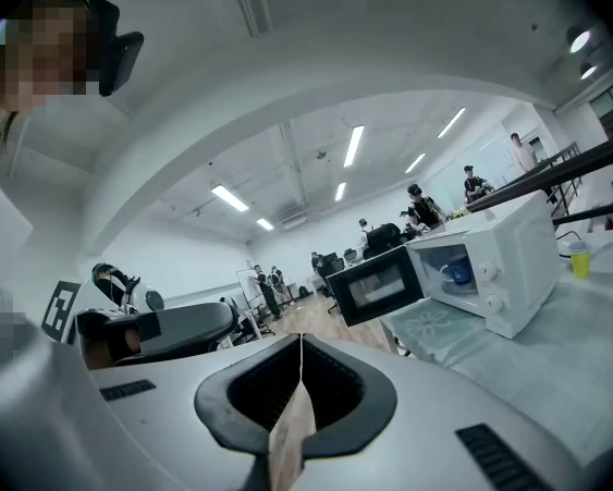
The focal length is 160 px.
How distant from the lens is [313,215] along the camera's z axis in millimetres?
5314

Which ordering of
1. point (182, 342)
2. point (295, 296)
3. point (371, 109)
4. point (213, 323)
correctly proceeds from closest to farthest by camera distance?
point (182, 342) < point (213, 323) < point (371, 109) < point (295, 296)

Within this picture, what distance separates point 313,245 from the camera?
5.15m

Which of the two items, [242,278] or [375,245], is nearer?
[375,245]

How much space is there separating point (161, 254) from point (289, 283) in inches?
138.61

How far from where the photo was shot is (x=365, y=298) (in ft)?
2.07

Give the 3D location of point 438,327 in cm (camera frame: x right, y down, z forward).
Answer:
(38.4, 23.4, 36.7)

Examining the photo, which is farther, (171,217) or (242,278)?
(242,278)

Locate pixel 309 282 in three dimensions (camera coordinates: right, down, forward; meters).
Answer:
(0.101, 1.144, 4.951)

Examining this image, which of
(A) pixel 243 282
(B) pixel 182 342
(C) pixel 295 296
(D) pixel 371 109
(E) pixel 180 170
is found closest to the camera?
(B) pixel 182 342

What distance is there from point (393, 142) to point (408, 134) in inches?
19.06

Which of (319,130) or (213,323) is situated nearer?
(213,323)

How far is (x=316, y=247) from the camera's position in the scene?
5.12m

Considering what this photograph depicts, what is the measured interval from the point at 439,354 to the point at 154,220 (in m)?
3.81

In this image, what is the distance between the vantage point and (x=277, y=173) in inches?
136.46

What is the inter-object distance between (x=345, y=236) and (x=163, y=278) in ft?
15.41

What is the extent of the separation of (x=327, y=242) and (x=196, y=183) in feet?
12.56

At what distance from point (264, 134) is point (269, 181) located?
1.28 metres

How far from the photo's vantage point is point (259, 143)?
2498 mm

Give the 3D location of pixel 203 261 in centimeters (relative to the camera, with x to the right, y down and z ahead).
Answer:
(-227.6, 34.9, 322.9)

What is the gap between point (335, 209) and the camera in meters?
5.29

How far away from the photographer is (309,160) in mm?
3583

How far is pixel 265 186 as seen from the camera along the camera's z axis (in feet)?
12.15
